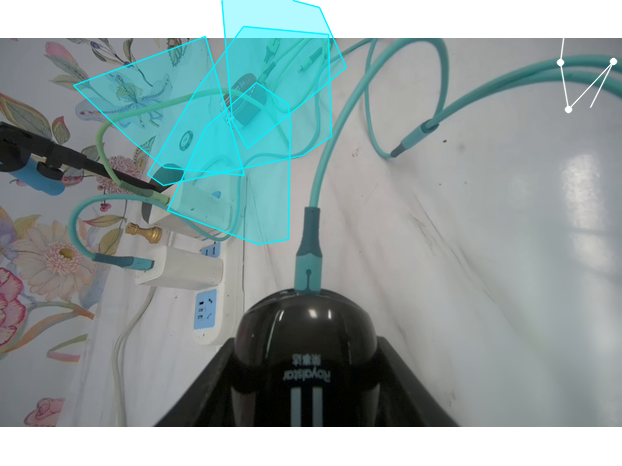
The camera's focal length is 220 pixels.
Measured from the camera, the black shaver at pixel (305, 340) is 7.0 cm away.
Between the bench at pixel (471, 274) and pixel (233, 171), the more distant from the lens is pixel (233, 171).
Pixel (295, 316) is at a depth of 7.4 cm.
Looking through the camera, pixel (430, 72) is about 19.4 cm away.
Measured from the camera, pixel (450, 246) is 15.1 cm away.
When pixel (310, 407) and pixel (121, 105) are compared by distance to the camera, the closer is pixel (310, 407).
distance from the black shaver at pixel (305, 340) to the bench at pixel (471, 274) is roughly 12.8 cm
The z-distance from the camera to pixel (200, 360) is 24.8 cm.
